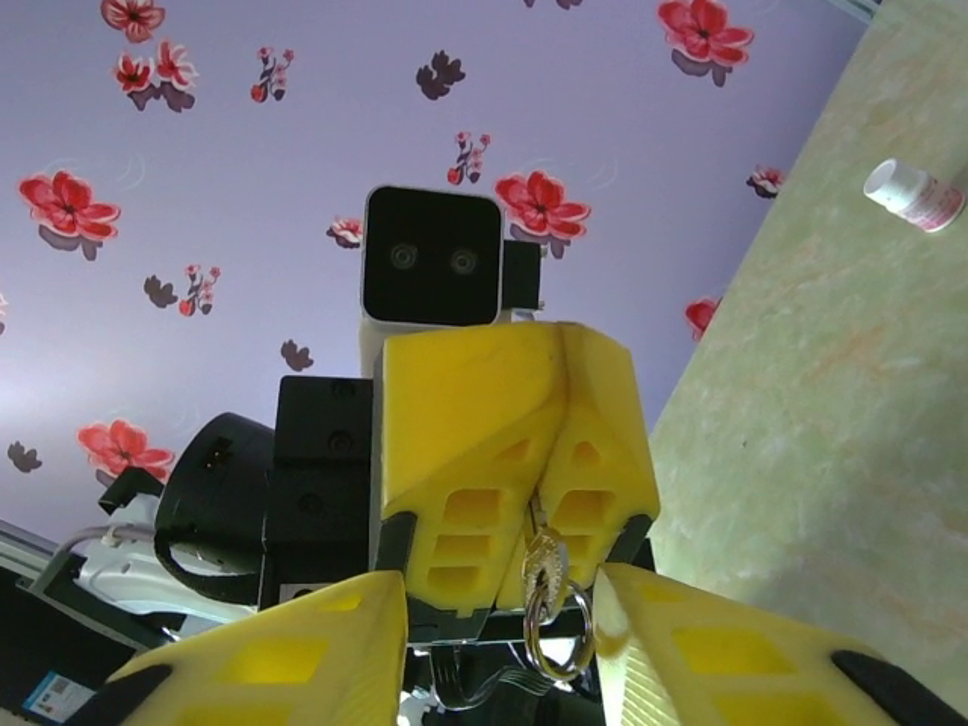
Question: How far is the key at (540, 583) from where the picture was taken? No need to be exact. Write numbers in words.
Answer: ten centimetres

